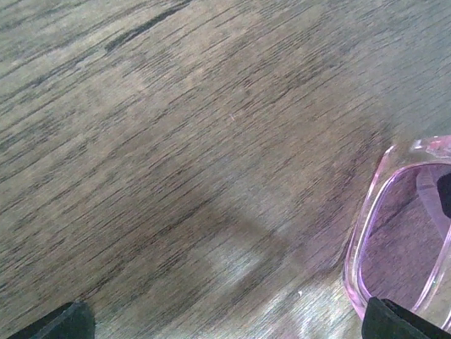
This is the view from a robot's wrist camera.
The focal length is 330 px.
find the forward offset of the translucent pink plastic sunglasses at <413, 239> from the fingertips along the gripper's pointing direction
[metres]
approximately 0.045 metres
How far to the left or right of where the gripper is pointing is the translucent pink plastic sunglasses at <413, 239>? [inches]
right by 3.0 inches
